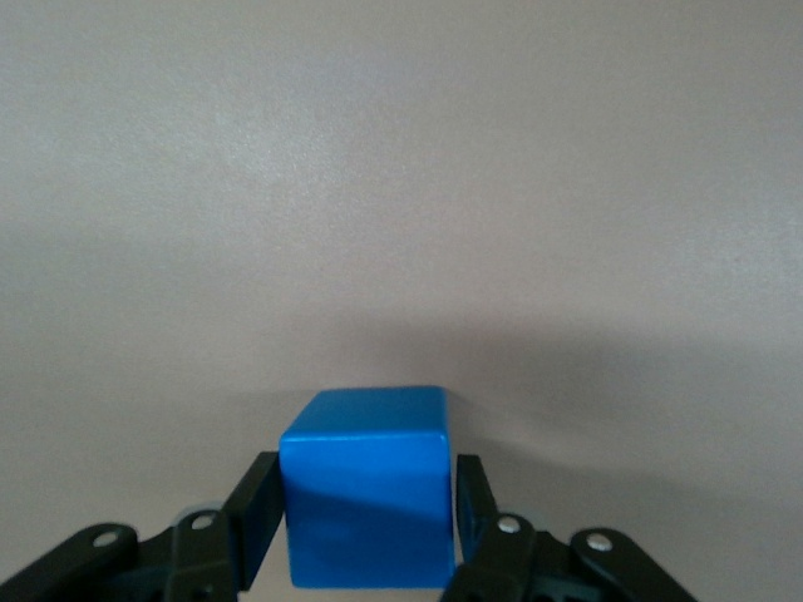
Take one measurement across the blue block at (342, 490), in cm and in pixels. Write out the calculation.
Real size ≈ 4.9 cm
Opposite edges: (282, 492), (451, 487)
Apparent size = √((451 - 282)² + (492 - 487)²) = 169 px
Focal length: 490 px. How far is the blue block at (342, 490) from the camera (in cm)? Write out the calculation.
Distance = focal length · real size / apparent size = 490 · 4.9 / 169 = 14.2 cm
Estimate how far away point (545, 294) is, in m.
0.181
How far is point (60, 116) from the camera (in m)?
0.186
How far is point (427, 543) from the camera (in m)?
0.139
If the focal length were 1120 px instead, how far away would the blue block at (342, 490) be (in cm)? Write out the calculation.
Distance = focal length · real size / apparent size = 1120 · 4.9 / 169 = 32.5 cm
